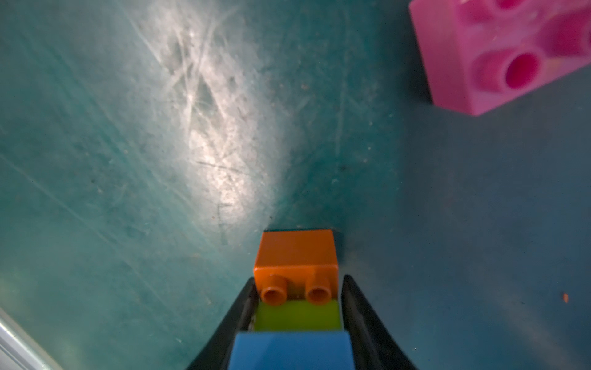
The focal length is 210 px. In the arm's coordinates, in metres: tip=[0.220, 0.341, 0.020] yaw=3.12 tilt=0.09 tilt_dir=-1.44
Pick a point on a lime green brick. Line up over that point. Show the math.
Lime green brick: at (297, 318)
Spot straight below the gripper: (304, 279)
Offset right in the image ≈ -0.003 m
Offset up in the image ≈ 0.011 m (measured in the arm's xy plane; from this camera angle, the point appears below the landing spot)
Image right, in the arm's axes = (cos(yaw), sin(yaw)) = (cos(3.12), sin(3.12)) = (-1.000, 0.022)
Image up, in the arm's axes = (-sin(yaw), cos(yaw)) = (-0.022, -1.000)
Move = offset right × image right + offset up × image up = -0.003 × (-1.000, 0.022) + 0.011 × (-0.022, -1.000) = (0.003, -0.011) m
Goal = tip + move = (0.220, 0.341) + (0.003, -0.011) = (0.223, 0.330) m
Length of the move = √(0.003² + (-0.011)²) = 0.011 m
Lined up already (within 0.02 m)? 0.011 < 0.02, so yes
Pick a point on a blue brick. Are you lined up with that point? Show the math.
Blue brick: at (291, 350)
Spot straight below the gripper: (304, 279)
Offset right in the image ≈ -0.005 m
Offset up in the image ≈ 0.019 m (measured in the arm's xy plane; from this camera angle, the point appears below the landing spot)
Image right, in the arm's axes = (cos(yaw), sin(yaw)) = (cos(3.12), sin(3.12)) = (-1.000, 0.022)
Image up, in the arm's axes = (-sin(yaw), cos(yaw)) = (-0.022, -1.000)
Move = offset right × image right + offset up × image up = -0.005 × (-1.000, 0.022) + 0.019 × (-0.022, -1.000) = (0.005, -0.019) m
Goal = tip + move = (0.220, 0.341) + (0.005, -0.019) = (0.225, 0.322) m
Length of the move = √(0.005² + (-0.019)²) = 0.01965 m
Lined up (within 0.02 m)? 0.01965 < 0.02, so yes
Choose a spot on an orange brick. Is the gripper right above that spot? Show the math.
Orange brick: at (296, 253)
Spot straight below the gripper: (304, 279)
Offset right in the image ≈ -0.005 m
Offset up in the image ≈ 0.027 m
Image right, in the arm's axes = (cos(yaw), sin(yaw)) = (cos(3.12), sin(3.12)) = (-1.000, 0.022)
Image up, in the arm's axes = (-sin(yaw), cos(yaw)) = (-0.022, -1.000)
Move = offset right × image right + offset up × image up = -0.005 × (-1.000, 0.022) + 0.027 × (-0.022, -1.000) = (0.004, -0.027) m
Goal = tip + move = (0.220, 0.341) + (0.004, -0.027) = (0.224, 0.314) m
Length of the move = √(0.004² + (-0.027)²) = 0.027 m
Lined up (within 0.02 m)? 0.027 ≥ 0.02, so no
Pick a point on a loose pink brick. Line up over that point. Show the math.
Loose pink brick: at (499, 57)
Spot straight below the gripper: (304, 279)
Offset right in the image ≈ 0.043 m
Offset up in the image ≈ 0.089 m
Image right, in the arm's axes = (cos(yaw), sin(yaw)) = (cos(3.12), sin(3.12)) = (-1.000, 0.022)
Image up, in the arm's axes = (-sin(yaw), cos(yaw)) = (-0.022, -1.000)
Move = offset right × image right + offset up × image up = 0.043 × (-1.000, 0.022) + 0.089 × (-0.022, -1.000) = (-0.045, -0.088) m
Goal = tip + move = (0.220, 0.341) + (-0.045, -0.088) = (0.175, 0.253) m
Length of the move = √((-0.045)² + (-0.088)²) = 0.099 m
Lined up already (within 0.02 m)? 0.099 ≥ 0.02, so no
